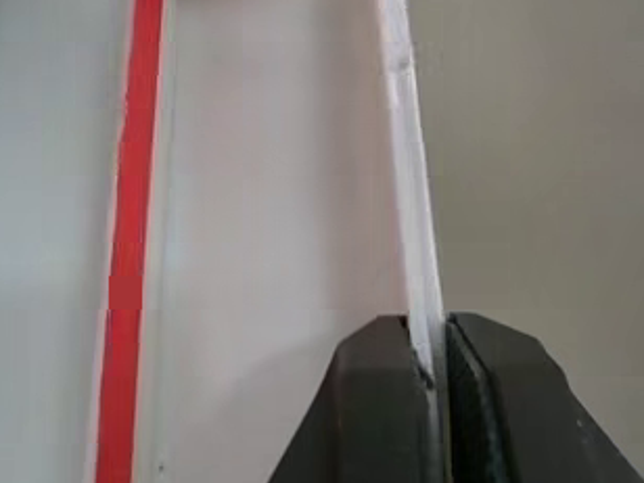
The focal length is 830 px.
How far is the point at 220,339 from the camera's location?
0.376 ft

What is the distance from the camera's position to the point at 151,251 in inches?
4.84

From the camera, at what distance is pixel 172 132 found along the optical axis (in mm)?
134

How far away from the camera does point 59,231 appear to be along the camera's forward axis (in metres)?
0.13

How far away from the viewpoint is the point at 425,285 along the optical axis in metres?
0.10

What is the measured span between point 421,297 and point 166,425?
3.9 centimetres

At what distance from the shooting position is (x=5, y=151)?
0.13 m

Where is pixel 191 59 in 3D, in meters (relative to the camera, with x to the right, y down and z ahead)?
(-0.021, -0.030, 0.139)

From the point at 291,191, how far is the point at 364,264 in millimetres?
17

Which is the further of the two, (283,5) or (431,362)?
(283,5)

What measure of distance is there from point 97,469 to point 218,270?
0.03m

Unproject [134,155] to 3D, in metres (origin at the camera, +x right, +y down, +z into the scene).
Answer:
(-0.028, -0.013, 0.128)

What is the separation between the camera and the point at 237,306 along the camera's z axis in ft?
0.38

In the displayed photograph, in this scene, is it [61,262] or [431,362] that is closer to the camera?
[431,362]

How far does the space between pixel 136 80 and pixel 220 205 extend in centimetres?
2.6

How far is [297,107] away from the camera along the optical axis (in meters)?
0.13

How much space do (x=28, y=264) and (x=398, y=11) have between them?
67mm

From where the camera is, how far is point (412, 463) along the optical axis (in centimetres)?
6.6

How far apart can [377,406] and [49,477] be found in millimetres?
57

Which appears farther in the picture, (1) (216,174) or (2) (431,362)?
(1) (216,174)

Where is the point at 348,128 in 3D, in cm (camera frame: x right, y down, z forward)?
(0.4, -1.7, 12.8)
